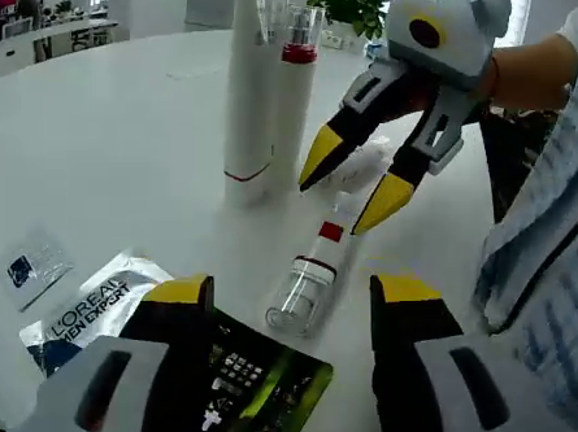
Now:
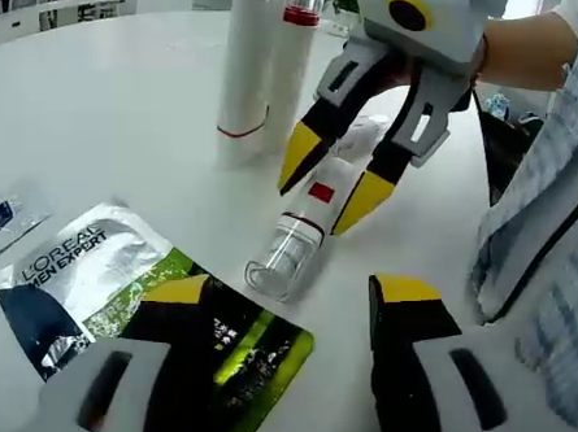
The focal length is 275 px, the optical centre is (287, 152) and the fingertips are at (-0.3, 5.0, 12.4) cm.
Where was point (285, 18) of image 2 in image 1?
[284, 58]
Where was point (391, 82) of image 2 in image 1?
[407, 103]
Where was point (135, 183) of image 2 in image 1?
[148, 230]
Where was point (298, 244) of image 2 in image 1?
[312, 286]
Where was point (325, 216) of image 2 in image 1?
[336, 255]
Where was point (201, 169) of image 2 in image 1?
[213, 209]
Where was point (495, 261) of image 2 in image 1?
[499, 279]
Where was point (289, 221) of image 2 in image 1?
[301, 264]
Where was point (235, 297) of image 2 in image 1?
[256, 336]
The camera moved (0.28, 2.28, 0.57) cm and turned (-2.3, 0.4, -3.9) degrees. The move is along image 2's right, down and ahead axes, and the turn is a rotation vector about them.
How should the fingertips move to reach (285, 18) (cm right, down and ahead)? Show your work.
Same point in image 1: (284, 58)
Lens distortion: too large to triangulate
Depth by eye ≈ 20.0 cm
Right of the camera ≈ -0.2 cm
Down from the camera ≈ -10.6 cm
Offset = (right, down, depth) − fingertips = (-0.2, -10.6, 20.0) − (-0.3, 5.0, 12.4) = (0.1, -15.6, 7.6) cm
Between the fingers? no
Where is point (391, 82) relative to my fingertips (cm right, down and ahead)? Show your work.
Same point in image 1: (407, 103)
Lens distortion: too large to triangulate
Depth by eye ≈ 20.1 cm
Right of the camera ≈ 8.2 cm
Down from the camera ≈ -5.5 cm
Offset = (right, down, depth) − fingertips = (8.2, -5.5, 20.1) − (-0.3, 5.0, 12.4) = (8.5, -10.5, 7.7) cm
Between the fingers? no
